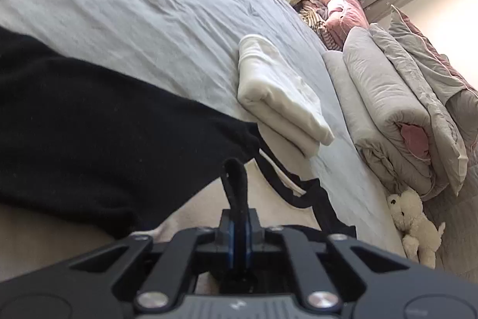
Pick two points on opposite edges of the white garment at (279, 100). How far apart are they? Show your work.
Physical size ≈ 19.7 cm
Edge pixels: (239, 53), (319, 145)
Apparent size = √((319 - 239)² + (145 - 53)²) = 122 px
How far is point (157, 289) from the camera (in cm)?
6.4
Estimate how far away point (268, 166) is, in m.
0.332
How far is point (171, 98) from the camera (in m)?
0.270
